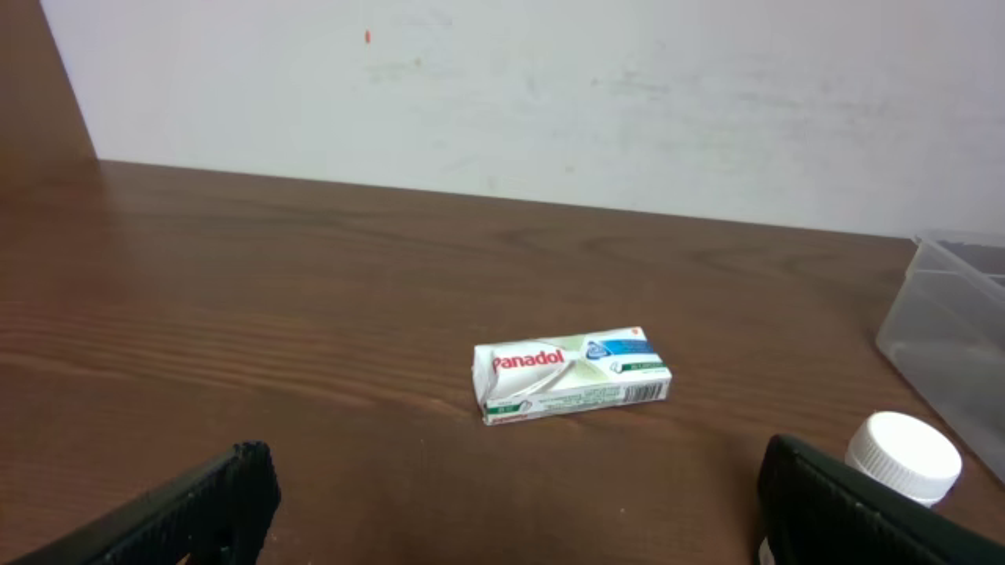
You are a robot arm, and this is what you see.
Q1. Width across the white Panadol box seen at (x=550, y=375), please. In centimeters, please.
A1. Around 4.9 centimetres, I'd say.

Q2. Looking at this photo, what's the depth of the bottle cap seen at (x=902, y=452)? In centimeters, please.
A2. That's 17.7 centimetres.

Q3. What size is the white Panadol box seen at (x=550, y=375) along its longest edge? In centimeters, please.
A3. It comes to about 12.3 centimetres.

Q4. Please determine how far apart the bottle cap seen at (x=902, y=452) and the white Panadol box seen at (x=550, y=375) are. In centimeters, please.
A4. Around 18.1 centimetres.

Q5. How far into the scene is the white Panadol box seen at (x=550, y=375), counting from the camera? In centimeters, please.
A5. 31.9 centimetres.

